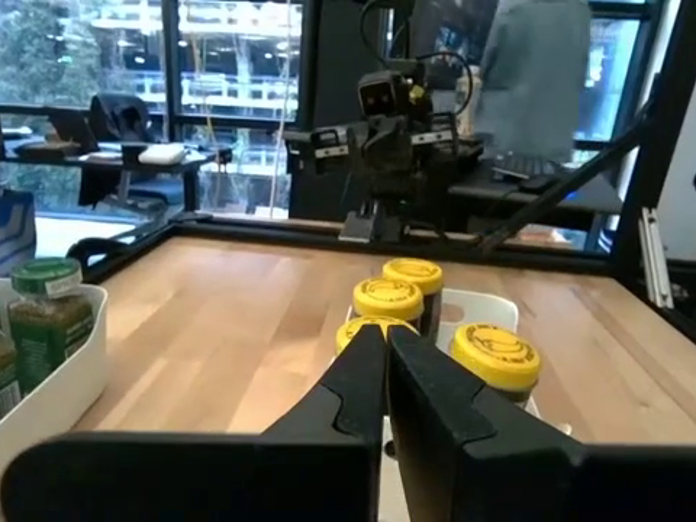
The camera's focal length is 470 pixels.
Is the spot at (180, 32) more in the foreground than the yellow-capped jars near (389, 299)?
no
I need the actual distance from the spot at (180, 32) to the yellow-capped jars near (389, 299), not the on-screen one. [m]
3.59 m
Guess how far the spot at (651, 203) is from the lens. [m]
0.70 m
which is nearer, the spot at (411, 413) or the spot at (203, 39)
the spot at (411, 413)
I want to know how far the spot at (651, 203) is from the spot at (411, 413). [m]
0.76 m
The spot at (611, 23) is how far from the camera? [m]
3.36 m
